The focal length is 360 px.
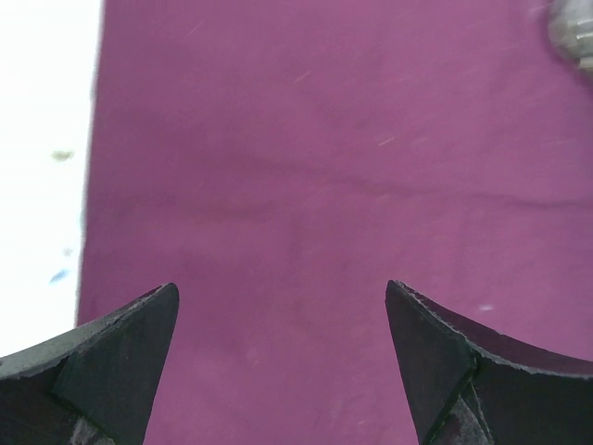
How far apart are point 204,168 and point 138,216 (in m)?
0.058

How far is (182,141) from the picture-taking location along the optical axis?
257 mm

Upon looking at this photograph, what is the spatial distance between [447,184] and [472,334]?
25.1 cm

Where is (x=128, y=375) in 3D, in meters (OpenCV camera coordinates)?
(-0.050, 0.043, 0.102)

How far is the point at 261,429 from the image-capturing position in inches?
11.89

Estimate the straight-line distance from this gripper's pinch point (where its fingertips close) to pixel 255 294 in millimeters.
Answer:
143

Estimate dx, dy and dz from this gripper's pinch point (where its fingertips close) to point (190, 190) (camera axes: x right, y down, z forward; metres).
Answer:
(-0.074, -0.050, 0.115)

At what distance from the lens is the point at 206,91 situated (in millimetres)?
257

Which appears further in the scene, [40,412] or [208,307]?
[208,307]

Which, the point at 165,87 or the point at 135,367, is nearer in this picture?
the point at 135,367

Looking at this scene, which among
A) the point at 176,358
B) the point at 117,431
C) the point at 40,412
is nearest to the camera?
the point at 40,412

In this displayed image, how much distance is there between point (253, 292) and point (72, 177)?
15.1 centimetres

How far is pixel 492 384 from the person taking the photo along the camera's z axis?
69mm

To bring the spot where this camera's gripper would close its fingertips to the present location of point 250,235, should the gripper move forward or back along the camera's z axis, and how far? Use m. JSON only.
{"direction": "forward", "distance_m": 0.130}

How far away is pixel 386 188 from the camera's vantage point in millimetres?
302

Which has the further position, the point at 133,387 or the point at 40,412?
the point at 133,387

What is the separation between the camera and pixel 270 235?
0.282 metres

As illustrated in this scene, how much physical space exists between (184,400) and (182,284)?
94mm

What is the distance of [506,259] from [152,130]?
0.329 metres

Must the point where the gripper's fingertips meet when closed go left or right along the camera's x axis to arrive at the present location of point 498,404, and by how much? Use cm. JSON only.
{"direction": "right", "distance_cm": 4.5}

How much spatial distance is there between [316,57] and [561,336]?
0.371 m

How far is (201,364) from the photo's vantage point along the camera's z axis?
281 millimetres

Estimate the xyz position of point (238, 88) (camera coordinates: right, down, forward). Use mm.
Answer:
(-47, -100, 262)

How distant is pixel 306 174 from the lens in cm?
28.3

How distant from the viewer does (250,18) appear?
0.258 meters

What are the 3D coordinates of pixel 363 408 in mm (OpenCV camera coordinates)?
(55, 165, 324)

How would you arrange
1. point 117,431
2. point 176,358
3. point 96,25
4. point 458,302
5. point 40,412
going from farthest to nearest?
point 458,302 > point 176,358 > point 96,25 > point 117,431 > point 40,412
